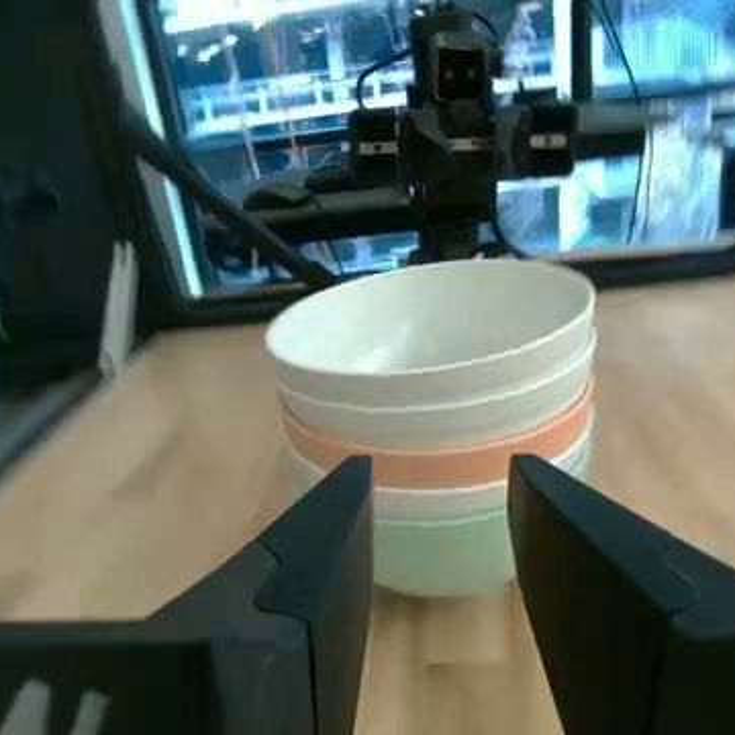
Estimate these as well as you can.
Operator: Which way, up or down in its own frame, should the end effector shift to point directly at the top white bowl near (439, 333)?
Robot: Down.
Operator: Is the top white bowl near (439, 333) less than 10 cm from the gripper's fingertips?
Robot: No.
